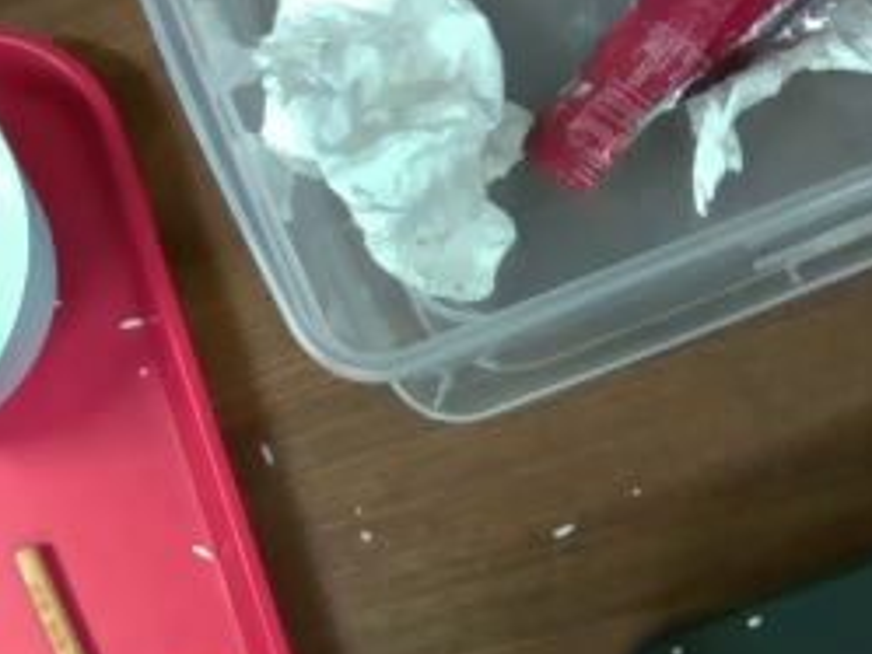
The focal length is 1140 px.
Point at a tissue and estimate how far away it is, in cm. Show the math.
Location: (393, 120)
Edges: (264, 76), (502, 76)
Apparent size = 502 - 264 = 238 px
Actual size ≈ 6.3 cm
Distance from the camera = focal length · actual size / apparent size = 1140 · 6.3 / 238 = 30.2 cm
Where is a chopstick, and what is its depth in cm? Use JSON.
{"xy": [33, 568], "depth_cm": 34.6}
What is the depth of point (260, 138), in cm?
30.3
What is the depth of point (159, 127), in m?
0.349
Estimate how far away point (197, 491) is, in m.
0.342
